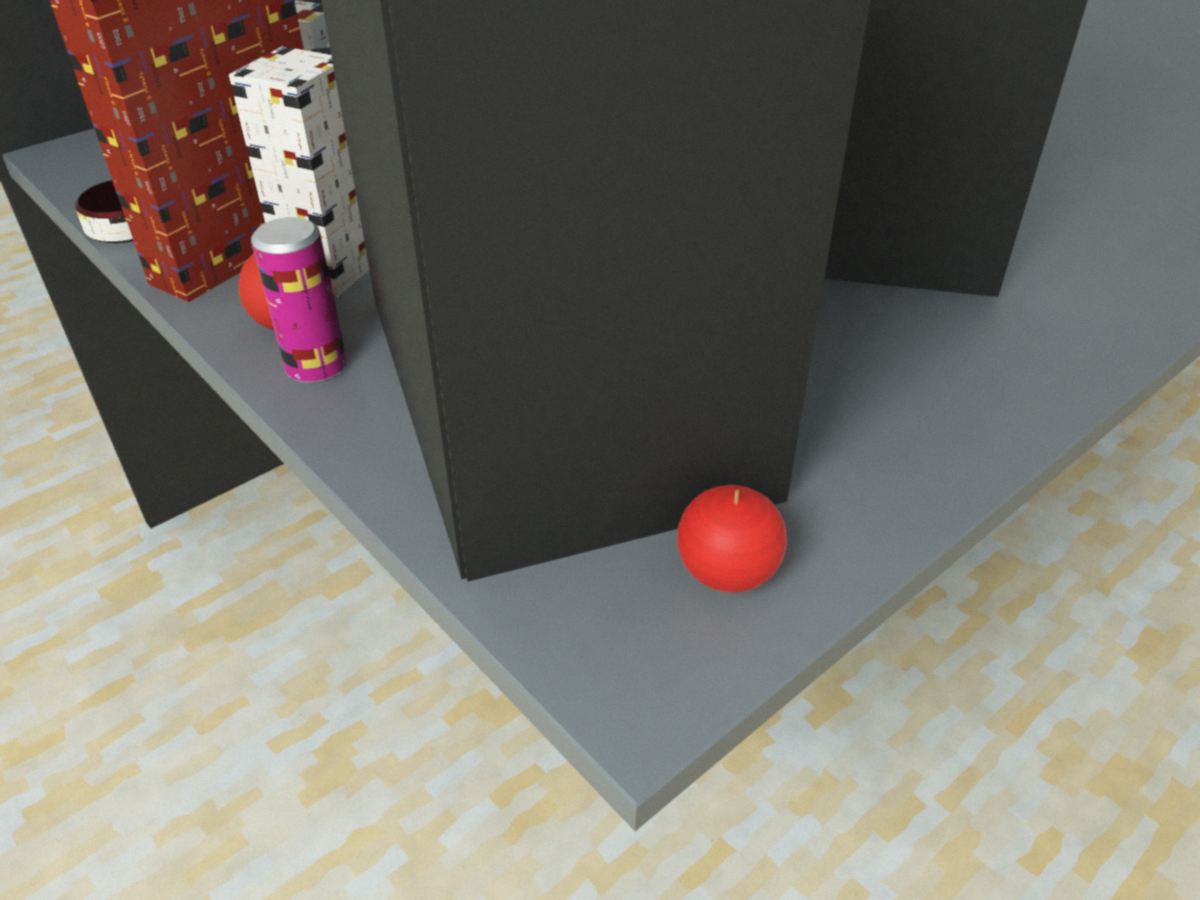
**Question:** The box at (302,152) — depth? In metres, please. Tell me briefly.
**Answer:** Estimated at 0.876 meters.

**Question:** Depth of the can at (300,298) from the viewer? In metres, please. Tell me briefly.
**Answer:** Close to 0.809 meters.

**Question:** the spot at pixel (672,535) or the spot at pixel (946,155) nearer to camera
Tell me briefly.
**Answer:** Looks like the spot at pixel (672,535).

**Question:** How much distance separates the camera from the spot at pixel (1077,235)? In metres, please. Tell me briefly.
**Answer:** 1.054 meters or so.

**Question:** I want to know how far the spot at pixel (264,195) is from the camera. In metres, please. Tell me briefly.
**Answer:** 0.928 meters from the camera.

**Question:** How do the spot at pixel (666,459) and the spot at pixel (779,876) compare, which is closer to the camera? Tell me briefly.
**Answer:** The spot at pixel (666,459) is closest.

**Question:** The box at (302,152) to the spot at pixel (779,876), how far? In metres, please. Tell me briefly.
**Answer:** The distance is about 0.945 meters.

